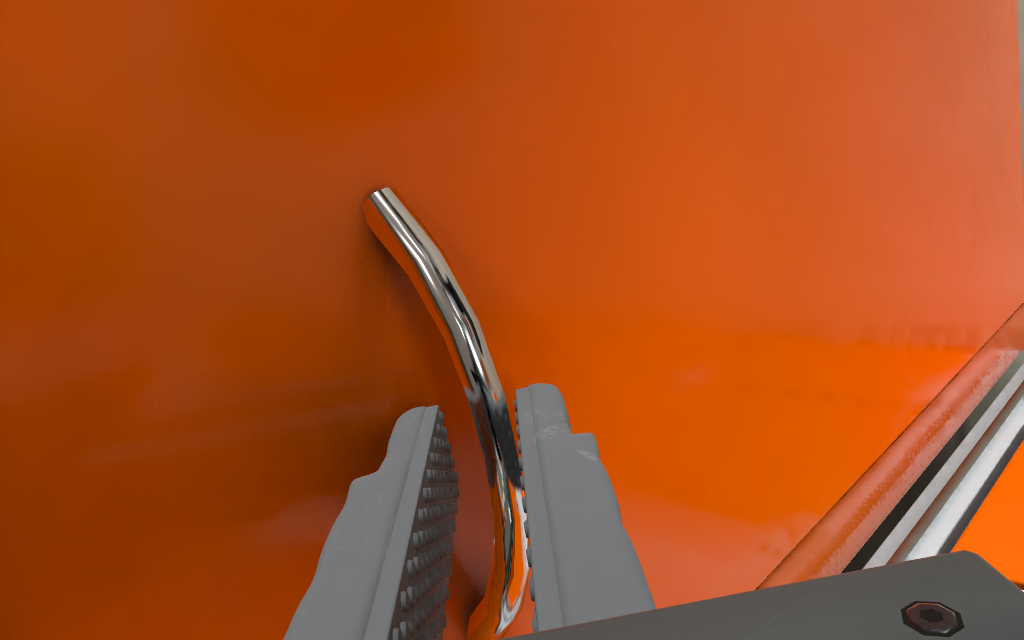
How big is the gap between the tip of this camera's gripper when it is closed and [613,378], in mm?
72

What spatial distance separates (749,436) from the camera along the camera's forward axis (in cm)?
30.3

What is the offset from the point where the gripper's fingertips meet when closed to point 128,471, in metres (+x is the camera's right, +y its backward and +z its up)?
(-0.070, 0.042, 0.001)

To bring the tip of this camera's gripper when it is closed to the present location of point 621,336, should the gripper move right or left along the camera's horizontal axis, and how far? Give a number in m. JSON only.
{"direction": "right", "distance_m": 0.044}

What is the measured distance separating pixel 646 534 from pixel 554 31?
0.571 feet

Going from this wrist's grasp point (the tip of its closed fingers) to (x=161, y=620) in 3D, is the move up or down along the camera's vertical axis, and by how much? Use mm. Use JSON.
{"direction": "down", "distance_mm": 31}

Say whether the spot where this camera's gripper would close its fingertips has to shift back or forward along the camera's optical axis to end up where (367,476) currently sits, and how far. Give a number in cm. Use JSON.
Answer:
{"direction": "back", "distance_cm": 3.9}

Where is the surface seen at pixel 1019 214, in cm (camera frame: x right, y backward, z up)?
(41.3, -57.9, 8.6)

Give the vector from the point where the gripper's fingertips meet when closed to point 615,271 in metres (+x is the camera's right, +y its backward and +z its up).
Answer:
(0.041, -0.057, 0.047)

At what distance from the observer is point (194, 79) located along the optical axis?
5.78 inches

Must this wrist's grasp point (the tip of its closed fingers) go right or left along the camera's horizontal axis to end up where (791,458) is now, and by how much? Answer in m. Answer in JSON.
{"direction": "right", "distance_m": 0.136}

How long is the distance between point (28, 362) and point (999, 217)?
0.622 m

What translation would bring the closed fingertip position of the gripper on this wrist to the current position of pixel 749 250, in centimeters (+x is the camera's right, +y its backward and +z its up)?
(10.6, -11.4, 6.0)

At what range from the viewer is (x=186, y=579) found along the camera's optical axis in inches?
5.89

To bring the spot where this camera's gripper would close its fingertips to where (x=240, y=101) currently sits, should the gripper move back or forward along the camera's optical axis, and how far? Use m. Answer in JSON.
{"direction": "back", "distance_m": 0.030}

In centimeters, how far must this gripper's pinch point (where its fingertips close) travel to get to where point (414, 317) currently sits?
3.7

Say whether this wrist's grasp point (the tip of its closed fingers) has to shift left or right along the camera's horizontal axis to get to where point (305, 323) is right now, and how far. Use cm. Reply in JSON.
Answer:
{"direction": "left", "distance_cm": 4.1}

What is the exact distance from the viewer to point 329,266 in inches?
6.65

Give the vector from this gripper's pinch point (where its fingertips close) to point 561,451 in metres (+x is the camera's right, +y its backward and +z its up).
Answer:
(0.016, 0.047, 0.005)

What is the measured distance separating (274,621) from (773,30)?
0.291 metres
